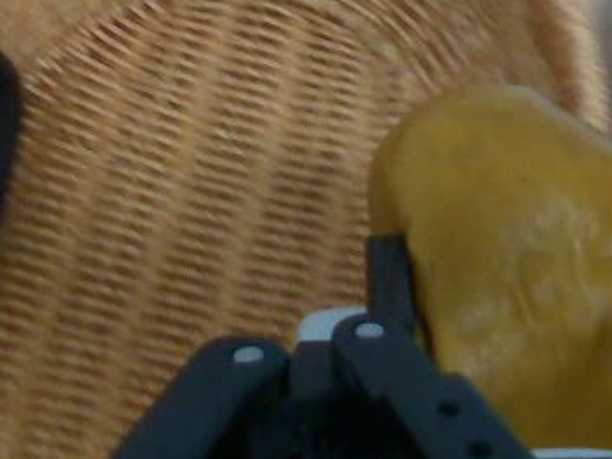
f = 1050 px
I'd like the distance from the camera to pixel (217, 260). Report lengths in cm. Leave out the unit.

36.6

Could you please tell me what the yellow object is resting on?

The yellow object is resting on a woven wicker surface.

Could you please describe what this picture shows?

A dark gripper reaches toward a smooth, mustard-yellow, rounded object resting on a tan woven wicker surface.

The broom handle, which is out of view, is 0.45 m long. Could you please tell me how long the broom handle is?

The broom handle is 0.45 m long.

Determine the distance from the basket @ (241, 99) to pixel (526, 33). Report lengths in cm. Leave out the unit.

10.9

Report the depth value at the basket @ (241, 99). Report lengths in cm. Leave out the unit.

38.0

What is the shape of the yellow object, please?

Rounded and bulging

